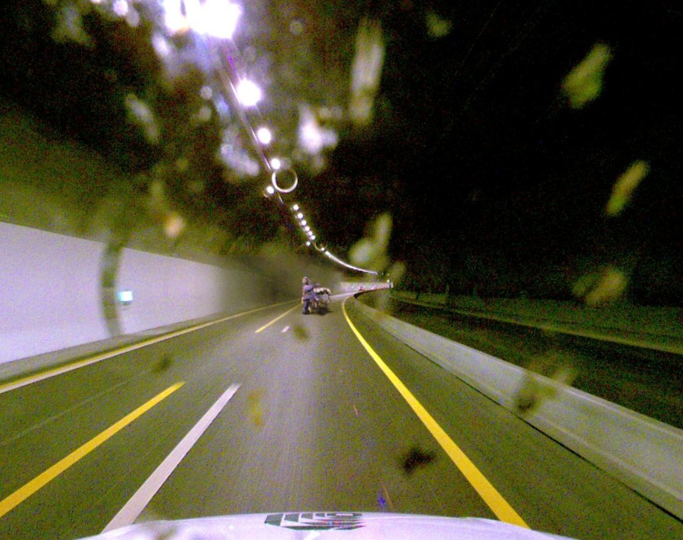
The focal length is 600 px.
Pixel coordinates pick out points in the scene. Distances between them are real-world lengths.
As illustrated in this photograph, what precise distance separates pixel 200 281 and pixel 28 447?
92.3ft

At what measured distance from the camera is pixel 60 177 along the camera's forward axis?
13972 mm

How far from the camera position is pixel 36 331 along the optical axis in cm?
1405

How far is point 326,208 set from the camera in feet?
166

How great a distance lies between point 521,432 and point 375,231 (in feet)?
192

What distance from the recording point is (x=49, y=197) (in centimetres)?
1396

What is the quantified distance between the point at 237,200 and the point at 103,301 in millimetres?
12958

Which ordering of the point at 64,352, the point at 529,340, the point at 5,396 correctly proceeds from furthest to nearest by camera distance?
the point at 529,340, the point at 64,352, the point at 5,396

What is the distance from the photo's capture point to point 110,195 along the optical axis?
1719 cm

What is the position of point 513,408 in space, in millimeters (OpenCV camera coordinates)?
(2046, 1648, 7320)

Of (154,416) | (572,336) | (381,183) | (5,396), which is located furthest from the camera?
(381,183)

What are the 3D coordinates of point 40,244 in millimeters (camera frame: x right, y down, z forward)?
(-7460, -632, 14335)

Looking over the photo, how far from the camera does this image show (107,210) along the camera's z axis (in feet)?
57.8

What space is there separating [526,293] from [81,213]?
21.0m

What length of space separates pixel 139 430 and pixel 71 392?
2.98 metres

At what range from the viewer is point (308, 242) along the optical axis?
71236 millimetres

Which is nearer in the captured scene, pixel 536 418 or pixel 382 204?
pixel 536 418

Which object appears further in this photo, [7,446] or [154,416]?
[154,416]

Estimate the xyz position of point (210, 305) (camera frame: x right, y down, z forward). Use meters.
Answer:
(-7.98, 2.08, 35.33)

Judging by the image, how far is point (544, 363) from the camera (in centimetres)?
1176

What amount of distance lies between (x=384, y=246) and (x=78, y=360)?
223 feet

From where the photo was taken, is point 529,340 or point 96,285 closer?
point 529,340

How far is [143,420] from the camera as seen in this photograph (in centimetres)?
679
